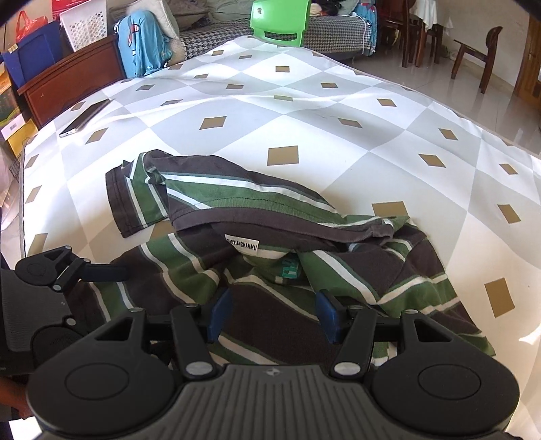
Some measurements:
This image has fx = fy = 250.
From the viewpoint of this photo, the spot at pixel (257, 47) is 783 mm away.
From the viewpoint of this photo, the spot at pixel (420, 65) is 1711 mm away.
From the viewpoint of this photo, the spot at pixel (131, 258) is 232 mm away.
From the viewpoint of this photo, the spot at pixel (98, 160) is 363 mm away.
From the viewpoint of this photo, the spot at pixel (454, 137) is 432 mm away.
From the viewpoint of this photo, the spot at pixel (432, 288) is 178 mm away.
